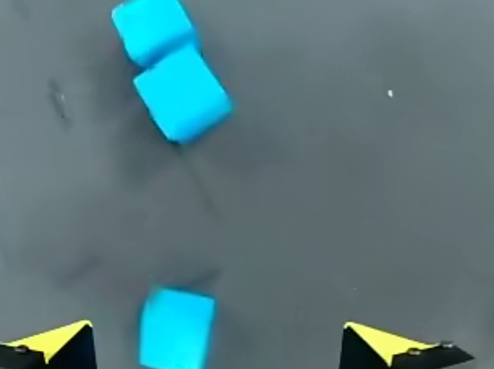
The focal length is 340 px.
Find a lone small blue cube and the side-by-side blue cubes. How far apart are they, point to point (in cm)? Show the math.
Lone small blue cube: pixel (177, 330), depth ≈ 14.9 cm
Side-by-side blue cubes: pixel (183, 97), depth ≈ 13.8 cm
Offset across the image ≈ 10.3 cm
Depth offset = 14.9 - 13.8 = 1.1 cm
Distance = sqrt(offset across the image^2 + depth offset^2) = sqrt(10.3^2 + 1.1^2) = 10.4 cm
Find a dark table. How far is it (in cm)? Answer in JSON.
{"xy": [410, 49], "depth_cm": 14.8}
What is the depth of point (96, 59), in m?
0.171
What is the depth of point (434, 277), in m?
0.158
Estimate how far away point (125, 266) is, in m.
0.179
